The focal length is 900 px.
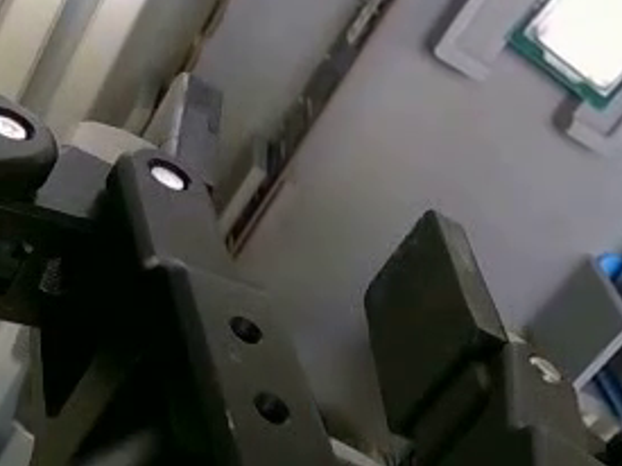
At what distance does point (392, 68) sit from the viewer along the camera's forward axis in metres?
0.258

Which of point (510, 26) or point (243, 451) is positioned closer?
point (243, 451)

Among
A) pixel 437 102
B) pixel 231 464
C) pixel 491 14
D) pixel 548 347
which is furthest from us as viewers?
pixel 548 347

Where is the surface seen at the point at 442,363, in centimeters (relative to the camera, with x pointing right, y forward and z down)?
(1.9, 13.4, 1.9)

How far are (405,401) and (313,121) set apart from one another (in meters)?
0.122

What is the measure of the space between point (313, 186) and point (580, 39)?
88 mm

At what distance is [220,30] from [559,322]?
0.142 m

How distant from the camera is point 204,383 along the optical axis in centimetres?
7.9

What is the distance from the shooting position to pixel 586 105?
25.7cm

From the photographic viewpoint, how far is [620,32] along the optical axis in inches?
9.66

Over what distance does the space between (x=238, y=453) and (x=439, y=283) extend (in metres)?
0.076

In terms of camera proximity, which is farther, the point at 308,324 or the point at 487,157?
the point at 308,324

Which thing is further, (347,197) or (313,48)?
(347,197)

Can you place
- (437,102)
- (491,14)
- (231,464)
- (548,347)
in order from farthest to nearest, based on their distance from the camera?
(548,347) → (437,102) → (491,14) → (231,464)

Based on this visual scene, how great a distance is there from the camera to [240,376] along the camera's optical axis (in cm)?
8.1

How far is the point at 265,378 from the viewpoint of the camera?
0.083 metres

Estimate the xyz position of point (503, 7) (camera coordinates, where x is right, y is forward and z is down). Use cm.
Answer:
(5.1, 24.1, -6.0)

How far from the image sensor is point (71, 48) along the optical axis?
0.840ft

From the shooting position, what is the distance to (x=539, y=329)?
29.9 cm

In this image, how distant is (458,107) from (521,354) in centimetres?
14.9

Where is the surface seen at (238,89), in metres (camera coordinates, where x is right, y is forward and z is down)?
(-0.021, 0.259, -0.042)

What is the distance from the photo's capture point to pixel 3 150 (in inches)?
4.01

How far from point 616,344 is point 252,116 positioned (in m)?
0.126
